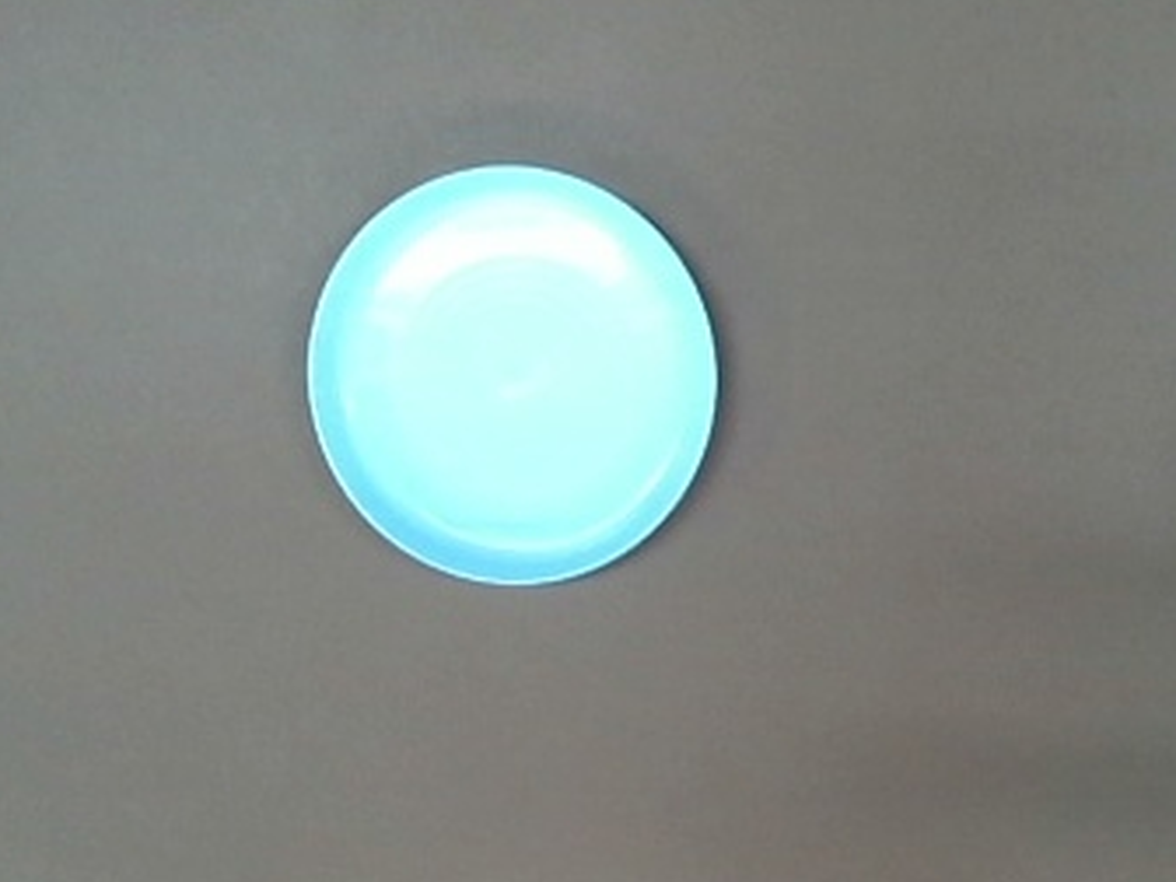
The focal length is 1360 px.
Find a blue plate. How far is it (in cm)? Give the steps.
Position in the image: (516, 334)
Opposite edges: (512, 166), (512, 582)
Apparent size = 582 − 166 = 416 px
True size ≈ 18.4 cm
Distance from the camera = focal length × true size ÷ apparent size = 1360 × 18.4 ÷ 416 = 60.2 cm
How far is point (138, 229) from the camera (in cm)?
62.0
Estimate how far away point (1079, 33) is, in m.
0.579
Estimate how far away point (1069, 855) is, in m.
0.656
